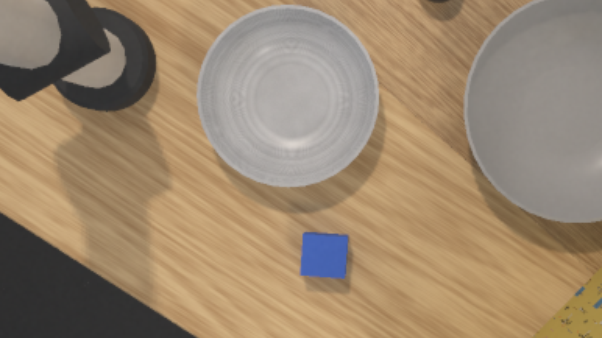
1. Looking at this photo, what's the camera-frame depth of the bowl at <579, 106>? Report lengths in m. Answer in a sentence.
The depth of the bowl at <579, 106> is 0.765 meters.
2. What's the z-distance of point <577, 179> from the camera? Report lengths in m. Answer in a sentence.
The scene depth at point <577, 179> is 0.759 meters.
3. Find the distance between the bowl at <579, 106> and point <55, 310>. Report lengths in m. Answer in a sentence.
distance from the bowl at <579, 106> to point <55, 310> is roughly 1.184 meters
